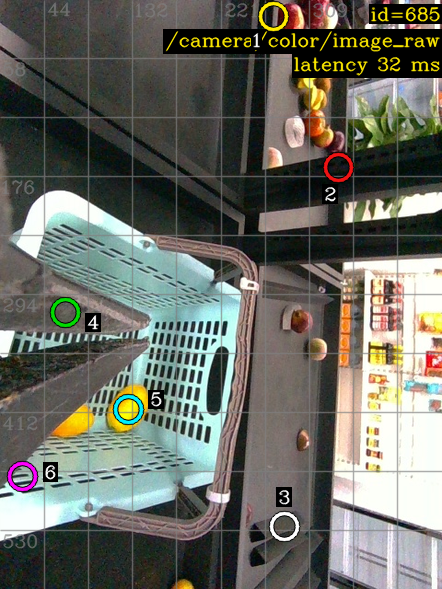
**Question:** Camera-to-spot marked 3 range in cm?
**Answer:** 115.1 cm

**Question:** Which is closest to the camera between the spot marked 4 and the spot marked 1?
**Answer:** the spot marked 4

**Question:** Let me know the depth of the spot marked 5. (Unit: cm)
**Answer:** 58.4 cm

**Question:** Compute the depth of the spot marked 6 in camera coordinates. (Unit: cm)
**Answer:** 36.5 cm

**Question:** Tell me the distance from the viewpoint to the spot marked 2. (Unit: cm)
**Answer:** 75.6 cm

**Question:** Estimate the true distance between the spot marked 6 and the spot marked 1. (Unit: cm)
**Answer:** 120.2 cm

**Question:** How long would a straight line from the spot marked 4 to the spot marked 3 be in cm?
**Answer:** 133.0 cm

